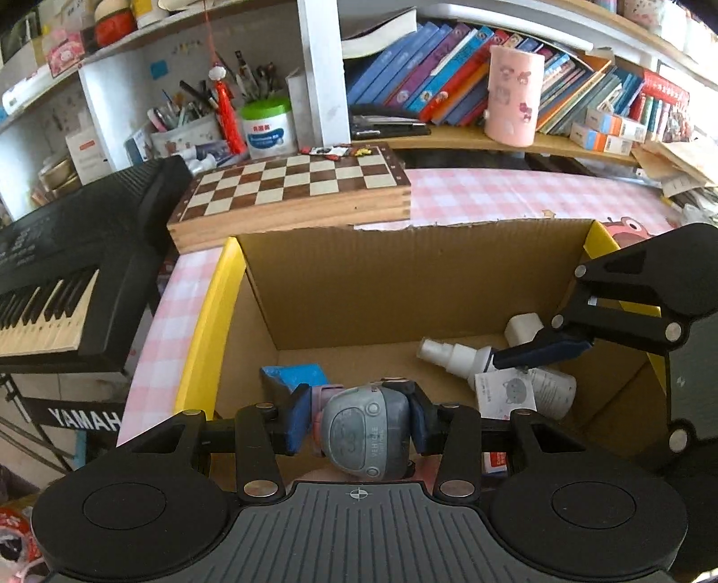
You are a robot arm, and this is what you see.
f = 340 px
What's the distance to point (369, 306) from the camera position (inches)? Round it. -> 9
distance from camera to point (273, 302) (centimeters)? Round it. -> 22
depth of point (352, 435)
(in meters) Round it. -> 0.12
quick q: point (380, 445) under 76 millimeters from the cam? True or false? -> False.
